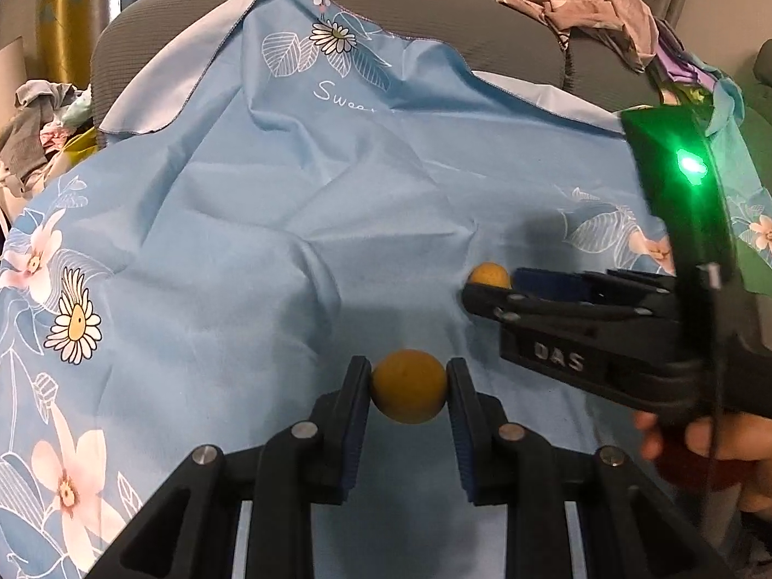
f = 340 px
**Question:** How far should the jaws open to grab the small round tan fruit at 410,383?
**Answer:** Just about 1.0 in.

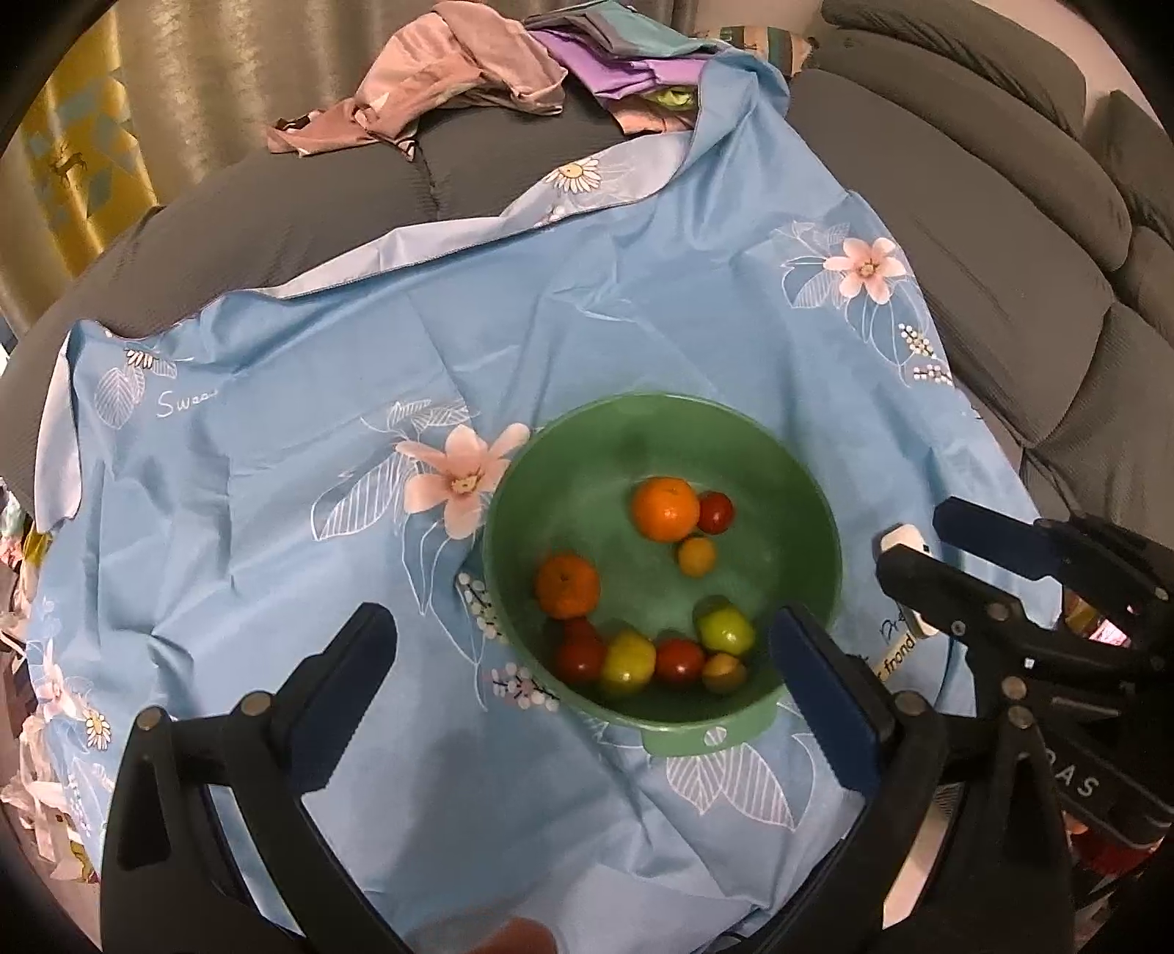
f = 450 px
**Question:** How far should the jaws open to grab the brighter orange at 666,508?
**Answer:** Just about 1.8 in.

